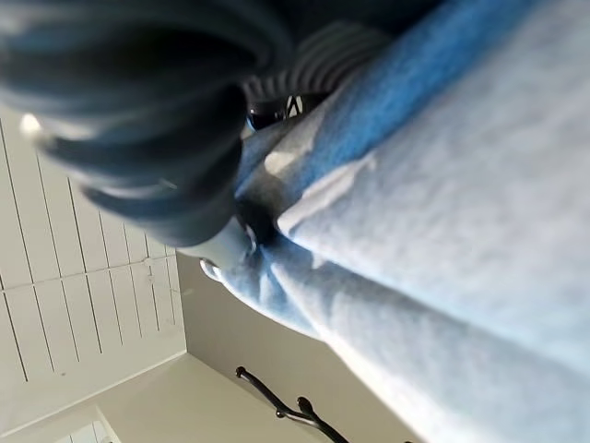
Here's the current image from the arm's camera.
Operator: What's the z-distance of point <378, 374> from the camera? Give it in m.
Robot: Around 0.07 metres.
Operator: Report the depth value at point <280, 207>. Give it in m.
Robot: Around 0.09 metres.
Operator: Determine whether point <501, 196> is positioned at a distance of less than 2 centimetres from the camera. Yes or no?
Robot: No.
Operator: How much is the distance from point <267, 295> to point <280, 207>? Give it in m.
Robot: Around 0.03 metres.
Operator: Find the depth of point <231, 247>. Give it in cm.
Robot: Around 10 centimetres.
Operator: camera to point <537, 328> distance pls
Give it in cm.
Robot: Around 4 centimetres.
